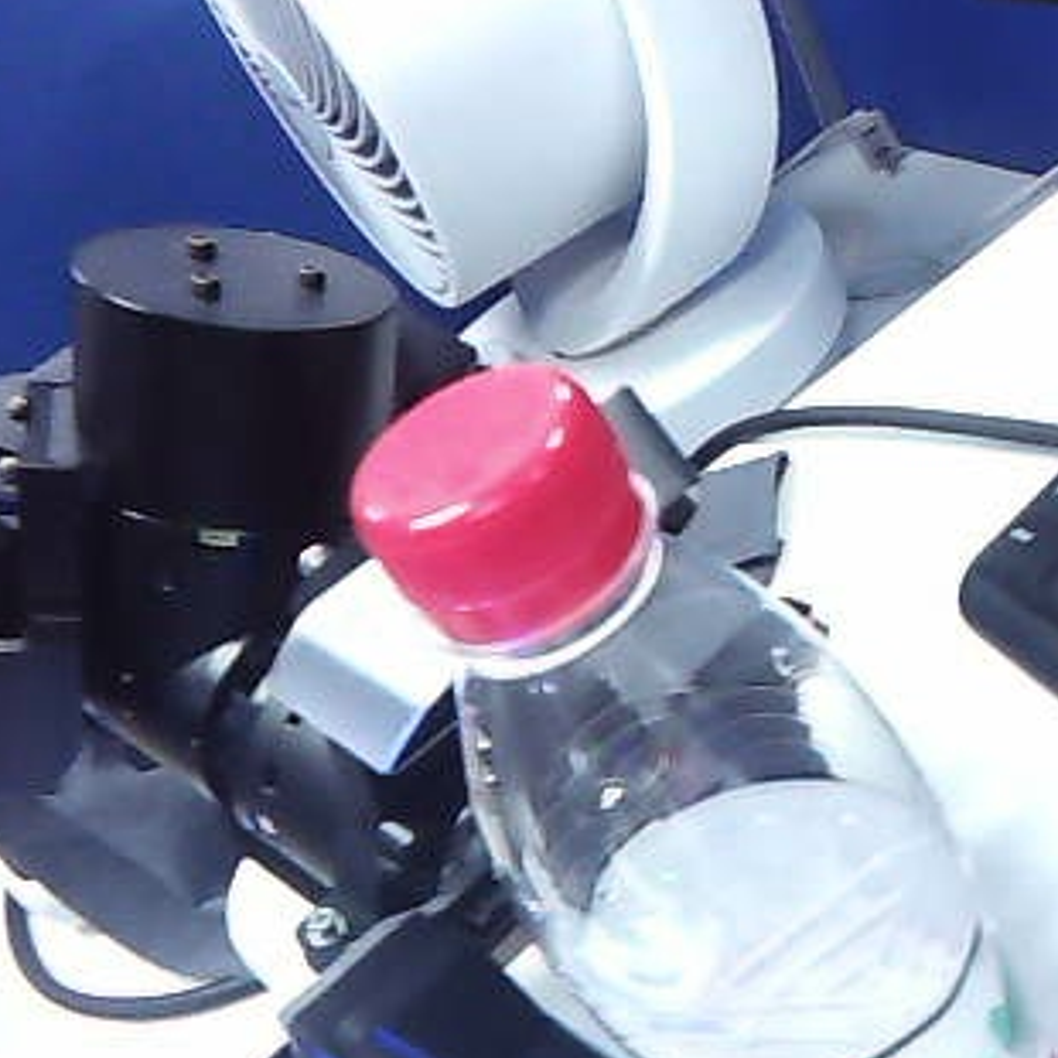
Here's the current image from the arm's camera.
(1) Is the 1 centimetre finger gap too small to fit the cap located at (499, 503)? Write 1 for yes and 0 for no.
Solution: 1
(2) does moving the cap located at (499, 503) to the white fan mean bringing it closer to the camera or farther from the camera?
Solution: farther
(3) Considering only the image's vertical axis, to reach the white fan, which way does the cap located at (499, 503) need to move?
Solution: up
